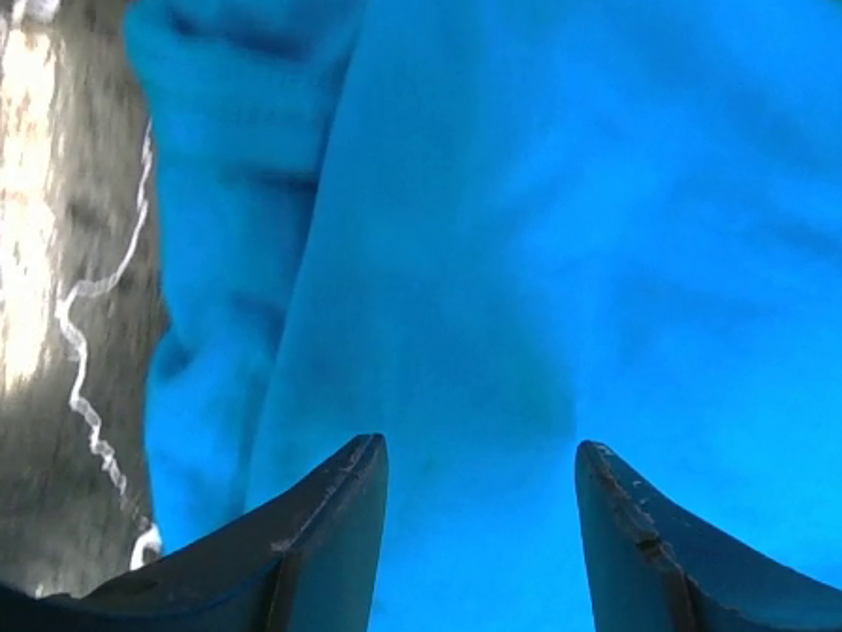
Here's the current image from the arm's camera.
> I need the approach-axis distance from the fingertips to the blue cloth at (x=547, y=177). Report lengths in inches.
The remaining forward travel before the fingers are even with the blue cloth at (x=547, y=177) is 1.3 in.
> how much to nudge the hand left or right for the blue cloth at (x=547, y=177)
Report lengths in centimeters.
In the left-right direction, the blue cloth at (x=547, y=177) is displaced from the claw by 1.3 cm to the right.
